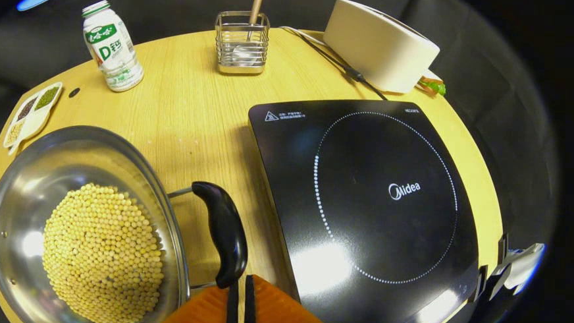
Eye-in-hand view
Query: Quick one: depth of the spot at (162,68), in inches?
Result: 11.3in
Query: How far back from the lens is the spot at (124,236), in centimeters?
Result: 14.4cm
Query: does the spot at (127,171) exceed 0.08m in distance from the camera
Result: yes
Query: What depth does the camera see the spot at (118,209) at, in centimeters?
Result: 15.6cm
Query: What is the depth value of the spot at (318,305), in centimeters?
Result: 11.2cm
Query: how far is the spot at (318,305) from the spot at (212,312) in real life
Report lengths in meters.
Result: 0.077m
